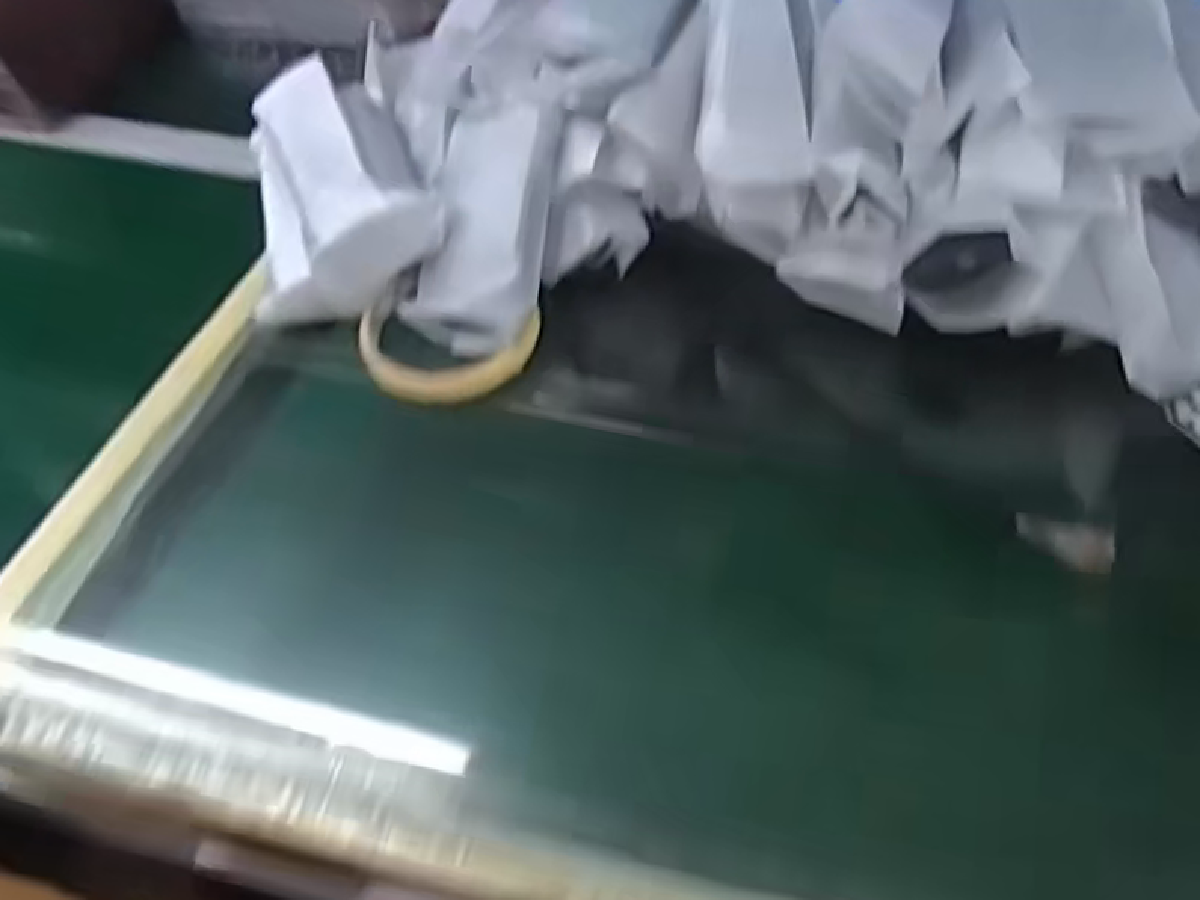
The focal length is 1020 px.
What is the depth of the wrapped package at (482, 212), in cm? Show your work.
Edge pixels: (530, 99), (453, 356)
Real span ≈ 13.4 cm
Span in pixels = √((530 - 453)² + (356 - 99)²) = 268 px
Distance = focal length · real span / span in pixels = 1020 · 13.4 / 268 = 51.0 cm
